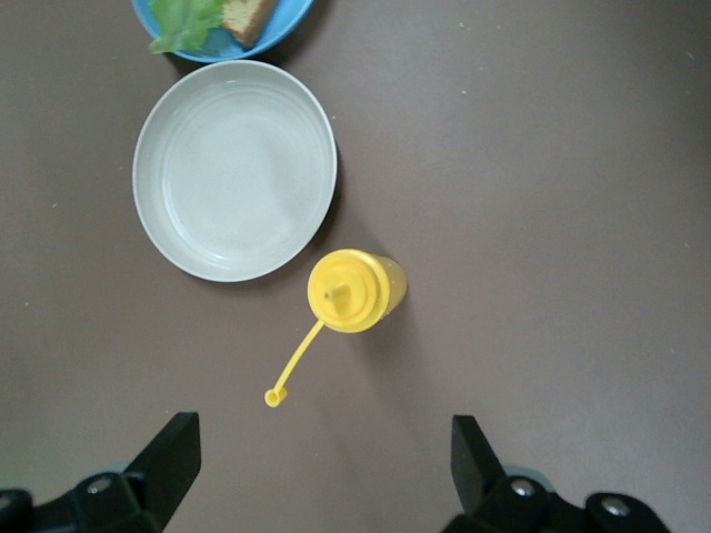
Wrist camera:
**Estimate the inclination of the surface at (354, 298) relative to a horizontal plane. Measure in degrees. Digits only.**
7

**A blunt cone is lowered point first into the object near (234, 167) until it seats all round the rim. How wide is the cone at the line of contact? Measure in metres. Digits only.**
0.187

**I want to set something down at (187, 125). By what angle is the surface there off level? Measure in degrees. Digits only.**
15

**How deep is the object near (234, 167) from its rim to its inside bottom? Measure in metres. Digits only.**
0.019

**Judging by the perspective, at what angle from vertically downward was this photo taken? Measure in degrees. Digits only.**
13

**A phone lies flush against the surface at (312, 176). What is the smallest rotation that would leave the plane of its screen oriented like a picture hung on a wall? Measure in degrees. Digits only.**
74

